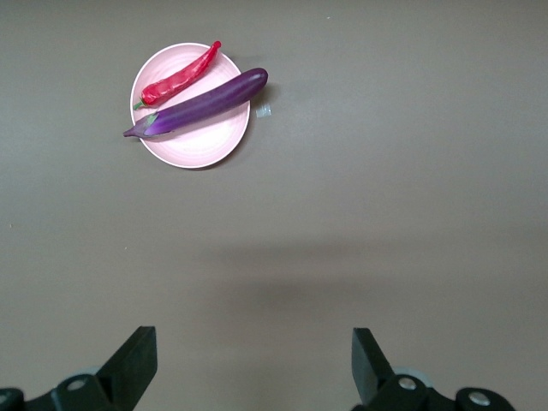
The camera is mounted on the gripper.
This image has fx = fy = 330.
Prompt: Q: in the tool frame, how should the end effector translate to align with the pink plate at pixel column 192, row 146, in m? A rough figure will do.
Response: 0.13 to the left and 0.13 up

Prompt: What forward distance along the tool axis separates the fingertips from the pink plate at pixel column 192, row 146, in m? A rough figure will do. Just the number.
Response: 0.41

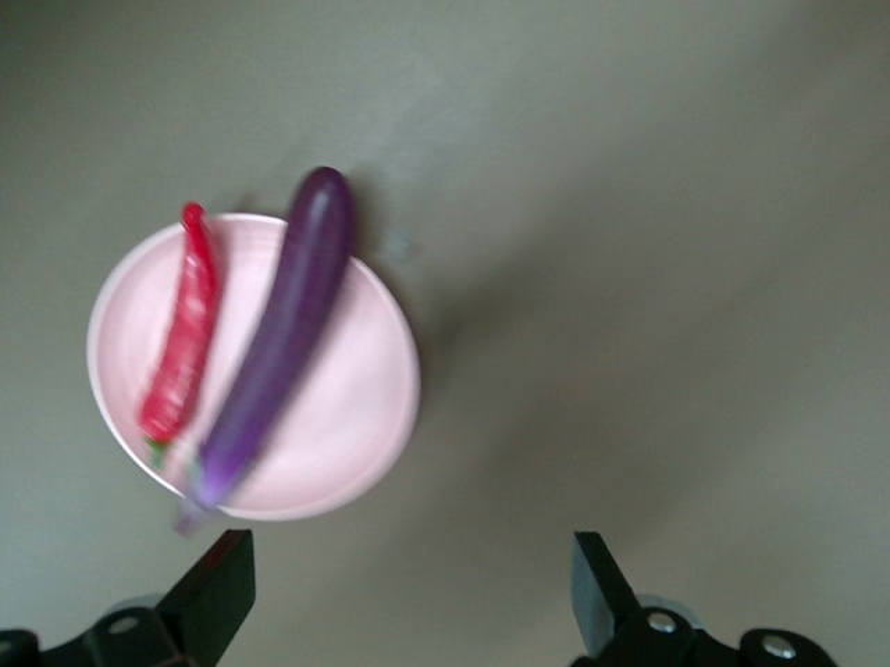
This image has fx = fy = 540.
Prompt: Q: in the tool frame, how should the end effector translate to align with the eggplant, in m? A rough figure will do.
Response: 0.09 to the left and 0.05 up

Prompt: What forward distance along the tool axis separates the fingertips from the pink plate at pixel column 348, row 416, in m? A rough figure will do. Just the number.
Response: 0.20

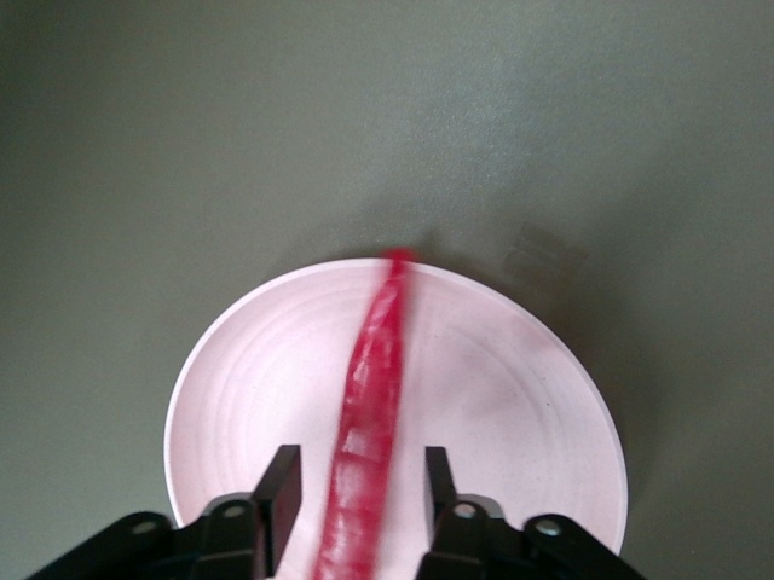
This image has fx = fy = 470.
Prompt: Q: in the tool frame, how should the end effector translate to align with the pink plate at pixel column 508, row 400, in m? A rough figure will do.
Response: 0.06 to the right and 0.01 up

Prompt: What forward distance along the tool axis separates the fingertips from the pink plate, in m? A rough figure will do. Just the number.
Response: 0.04

